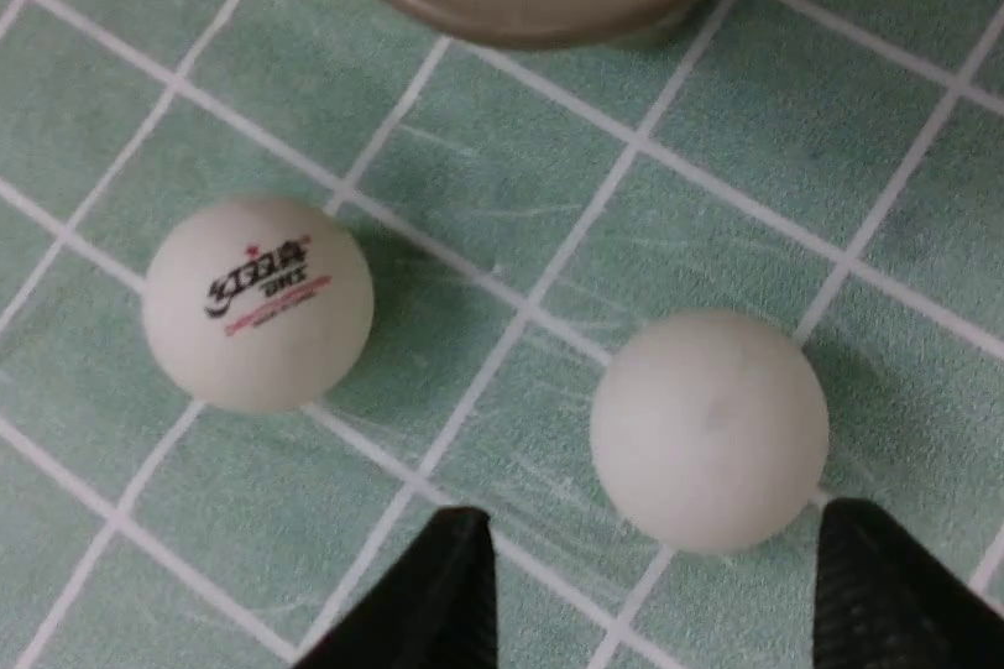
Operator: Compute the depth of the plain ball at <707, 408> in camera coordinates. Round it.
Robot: Around 0.17 m.
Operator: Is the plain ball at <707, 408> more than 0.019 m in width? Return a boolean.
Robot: True
